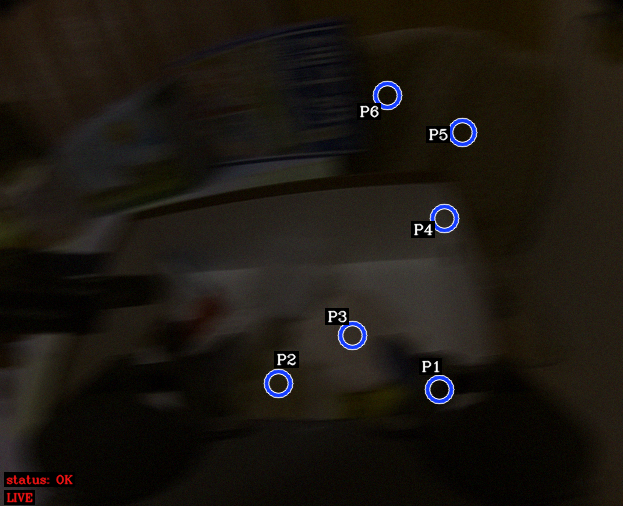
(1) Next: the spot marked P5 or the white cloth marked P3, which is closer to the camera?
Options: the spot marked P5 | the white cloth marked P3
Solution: the white cloth marked P3
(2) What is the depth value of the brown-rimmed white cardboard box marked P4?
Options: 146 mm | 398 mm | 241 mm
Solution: 241 mm
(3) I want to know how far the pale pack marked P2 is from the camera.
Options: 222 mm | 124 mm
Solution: 222 mm
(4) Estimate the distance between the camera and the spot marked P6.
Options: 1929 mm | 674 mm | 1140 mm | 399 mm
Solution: 399 mm
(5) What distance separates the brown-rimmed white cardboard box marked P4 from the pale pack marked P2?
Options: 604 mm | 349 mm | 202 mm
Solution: 202 mm
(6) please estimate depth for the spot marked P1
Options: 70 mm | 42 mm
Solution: 70 mm
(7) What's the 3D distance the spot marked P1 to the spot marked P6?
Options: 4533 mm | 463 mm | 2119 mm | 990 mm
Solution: 463 mm
